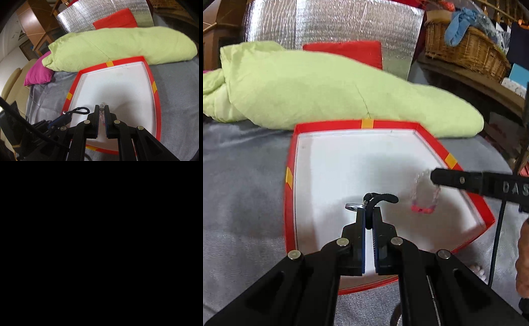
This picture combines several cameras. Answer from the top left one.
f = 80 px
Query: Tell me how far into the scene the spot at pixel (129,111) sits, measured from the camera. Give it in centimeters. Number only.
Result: 15.9
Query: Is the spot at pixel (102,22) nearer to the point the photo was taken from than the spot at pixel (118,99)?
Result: no
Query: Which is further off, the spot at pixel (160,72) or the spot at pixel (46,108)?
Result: spot at pixel (46,108)
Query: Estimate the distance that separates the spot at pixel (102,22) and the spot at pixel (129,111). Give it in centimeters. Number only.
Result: 80.0
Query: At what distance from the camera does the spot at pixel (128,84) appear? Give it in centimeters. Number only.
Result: 20.5
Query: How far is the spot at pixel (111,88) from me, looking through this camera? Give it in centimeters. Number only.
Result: 22.3
